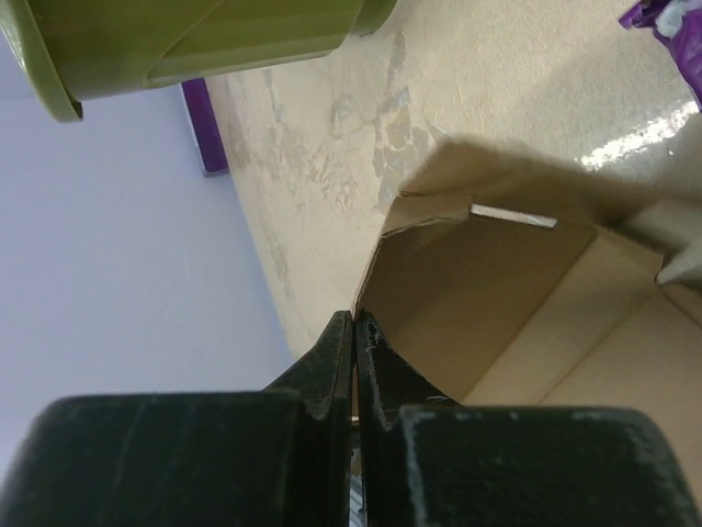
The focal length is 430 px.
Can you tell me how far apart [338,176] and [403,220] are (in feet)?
0.811

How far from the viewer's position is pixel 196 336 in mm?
733

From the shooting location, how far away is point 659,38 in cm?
12.3

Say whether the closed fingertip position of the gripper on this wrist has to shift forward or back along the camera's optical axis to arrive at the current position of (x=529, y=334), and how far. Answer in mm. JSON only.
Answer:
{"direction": "forward", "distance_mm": 41}

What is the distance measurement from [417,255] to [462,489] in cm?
11.1

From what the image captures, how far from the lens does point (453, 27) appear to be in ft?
0.632

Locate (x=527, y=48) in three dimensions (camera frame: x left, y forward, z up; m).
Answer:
(-0.064, 0.162, 0.084)

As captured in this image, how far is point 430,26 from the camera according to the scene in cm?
20.6

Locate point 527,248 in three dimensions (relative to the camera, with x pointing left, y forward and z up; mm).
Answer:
(-61, 156, 8)

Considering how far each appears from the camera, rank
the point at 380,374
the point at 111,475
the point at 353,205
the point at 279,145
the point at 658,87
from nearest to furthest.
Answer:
the point at 111,475 < the point at 380,374 < the point at 658,87 < the point at 353,205 < the point at 279,145

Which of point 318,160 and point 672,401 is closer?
point 672,401

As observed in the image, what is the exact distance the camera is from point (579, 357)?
172 millimetres

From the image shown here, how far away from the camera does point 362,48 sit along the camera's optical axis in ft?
0.865

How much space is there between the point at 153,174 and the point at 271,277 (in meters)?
0.290

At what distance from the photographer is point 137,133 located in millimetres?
755

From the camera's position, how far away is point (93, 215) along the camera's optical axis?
71.1 centimetres

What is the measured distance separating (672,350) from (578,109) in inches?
3.47

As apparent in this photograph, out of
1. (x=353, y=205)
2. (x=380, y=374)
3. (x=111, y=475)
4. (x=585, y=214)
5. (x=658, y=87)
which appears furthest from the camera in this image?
(x=353, y=205)

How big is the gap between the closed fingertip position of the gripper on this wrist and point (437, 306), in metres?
0.032

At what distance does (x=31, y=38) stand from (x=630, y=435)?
191 millimetres

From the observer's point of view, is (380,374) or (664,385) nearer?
(380,374)

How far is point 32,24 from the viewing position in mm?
139

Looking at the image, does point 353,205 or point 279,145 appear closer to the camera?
point 353,205

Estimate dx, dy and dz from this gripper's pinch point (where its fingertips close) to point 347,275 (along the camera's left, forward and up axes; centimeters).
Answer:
(1.0, 24.7, 1.3)

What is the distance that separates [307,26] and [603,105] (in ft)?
0.445

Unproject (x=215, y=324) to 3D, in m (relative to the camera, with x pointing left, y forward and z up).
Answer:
(0.249, 0.746, -0.094)

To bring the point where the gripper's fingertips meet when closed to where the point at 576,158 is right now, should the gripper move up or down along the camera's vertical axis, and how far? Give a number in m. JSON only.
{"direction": "up", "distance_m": 0.059}
